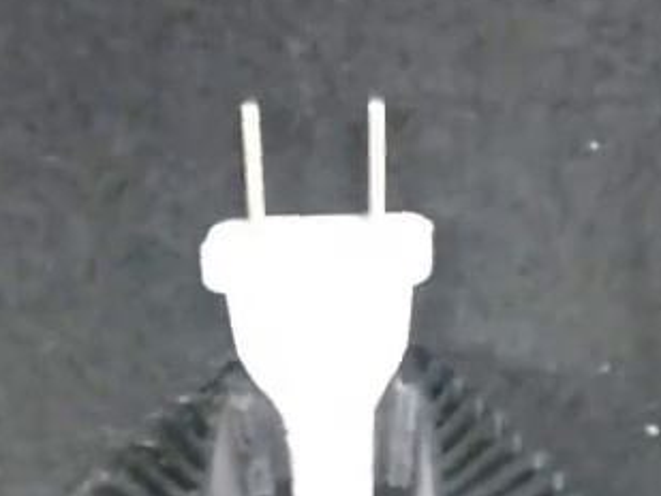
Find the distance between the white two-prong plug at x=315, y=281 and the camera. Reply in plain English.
Along the camera's viewing axis, the white two-prong plug at x=315, y=281 is 10.3cm out.

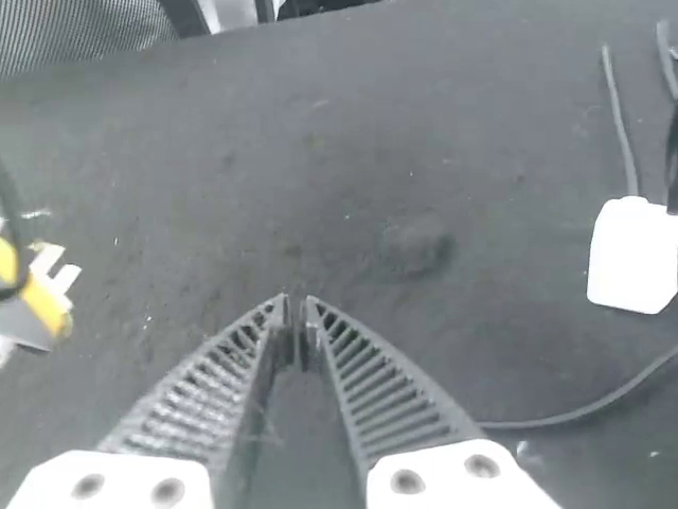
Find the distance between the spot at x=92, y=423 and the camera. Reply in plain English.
Along the camera's viewing axis, the spot at x=92, y=423 is 23.8cm out.

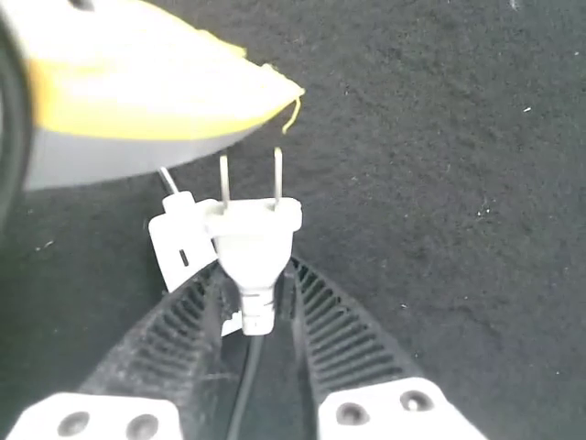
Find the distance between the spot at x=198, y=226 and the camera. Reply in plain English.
Along the camera's viewing axis, the spot at x=198, y=226 is 16.0cm out.

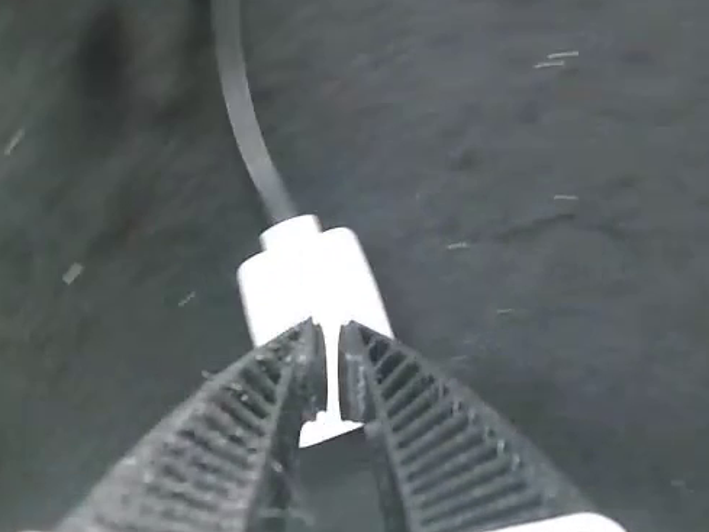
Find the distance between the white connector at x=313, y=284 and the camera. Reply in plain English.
Along the camera's viewing axis, the white connector at x=313, y=284 is 16.2cm out.

